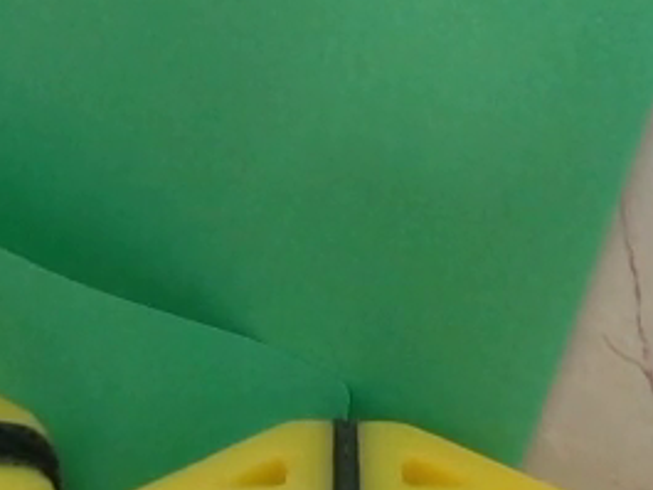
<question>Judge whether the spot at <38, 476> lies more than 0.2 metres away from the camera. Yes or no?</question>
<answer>no</answer>
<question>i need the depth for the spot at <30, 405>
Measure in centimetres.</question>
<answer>9.9</answer>
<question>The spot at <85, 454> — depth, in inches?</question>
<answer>4.0</answer>
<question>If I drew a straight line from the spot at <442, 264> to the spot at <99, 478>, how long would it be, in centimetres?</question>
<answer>4.2</answer>
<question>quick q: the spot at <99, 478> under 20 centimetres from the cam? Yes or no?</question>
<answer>yes</answer>
